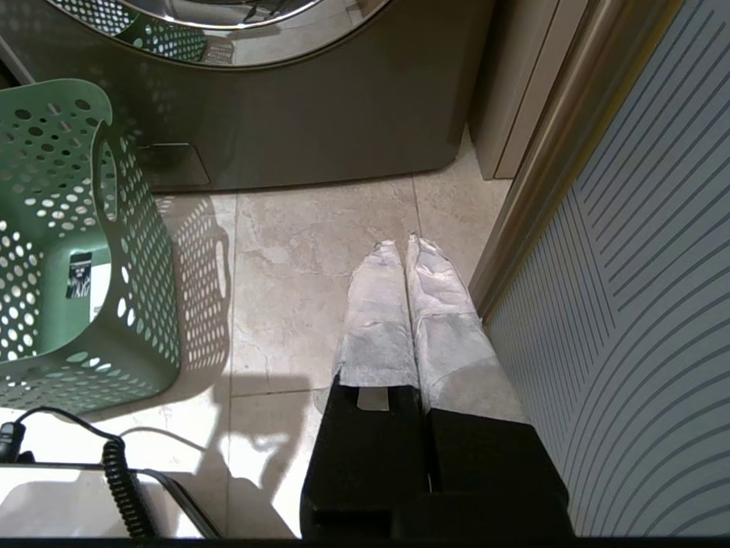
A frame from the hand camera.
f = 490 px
Is the separation between the point at column 137, row 395 and the camera under 200cm?
Yes.

Out of the point at column 54, row 394 and the point at column 358, row 113, which one is the farther away?
The point at column 358, row 113.

the point at column 481, row 90 further than 200cm from cam
No.

Taking depth into account, what's the distance between the point at column 358, row 113 and the point at column 189, row 148?
Approximately 28.5cm.

